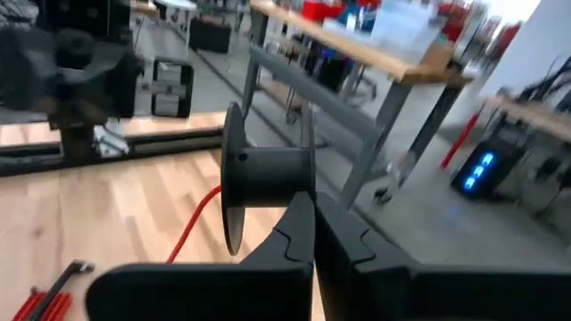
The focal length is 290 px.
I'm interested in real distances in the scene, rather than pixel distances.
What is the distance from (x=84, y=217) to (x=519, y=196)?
3408mm

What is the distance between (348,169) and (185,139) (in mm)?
1795

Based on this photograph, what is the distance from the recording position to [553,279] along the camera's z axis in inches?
1.35

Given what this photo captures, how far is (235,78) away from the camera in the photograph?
3.437m

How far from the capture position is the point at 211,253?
0.495m

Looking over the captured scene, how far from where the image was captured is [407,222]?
1983 millimetres

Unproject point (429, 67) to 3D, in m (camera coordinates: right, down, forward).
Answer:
(0.664, -0.415, 1.312)

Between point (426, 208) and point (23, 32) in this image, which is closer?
point (23, 32)

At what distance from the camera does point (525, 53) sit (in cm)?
330.9

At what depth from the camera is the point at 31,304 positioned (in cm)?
35.4

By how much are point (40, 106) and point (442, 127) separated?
14.123 feet

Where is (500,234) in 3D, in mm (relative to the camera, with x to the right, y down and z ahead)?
(1630, 575, 2151)

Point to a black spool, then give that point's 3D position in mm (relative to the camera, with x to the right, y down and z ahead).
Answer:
(263, 174), at (-10, 7, 131)

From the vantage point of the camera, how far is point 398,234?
1.856 m

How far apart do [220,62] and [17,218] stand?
357.1 centimetres

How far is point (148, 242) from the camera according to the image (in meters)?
0.482

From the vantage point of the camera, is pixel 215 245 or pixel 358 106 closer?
pixel 215 245

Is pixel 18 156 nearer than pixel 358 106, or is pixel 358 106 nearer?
pixel 18 156
